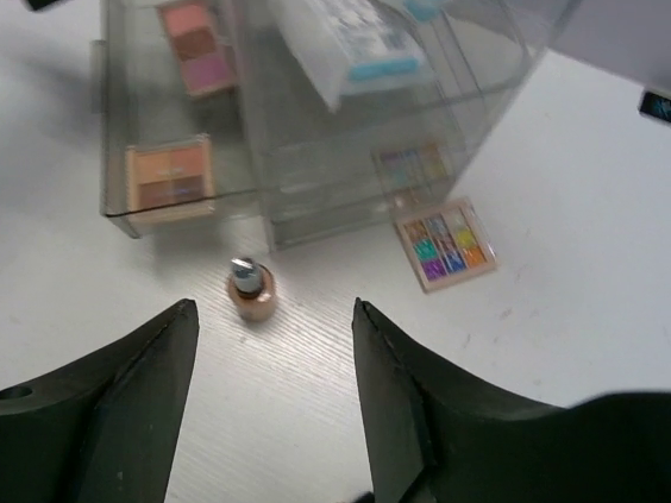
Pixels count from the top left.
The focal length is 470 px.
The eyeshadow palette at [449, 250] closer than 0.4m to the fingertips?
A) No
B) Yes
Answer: B
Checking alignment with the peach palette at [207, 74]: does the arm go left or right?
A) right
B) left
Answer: B
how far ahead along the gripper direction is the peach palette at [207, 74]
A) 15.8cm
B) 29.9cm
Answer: B
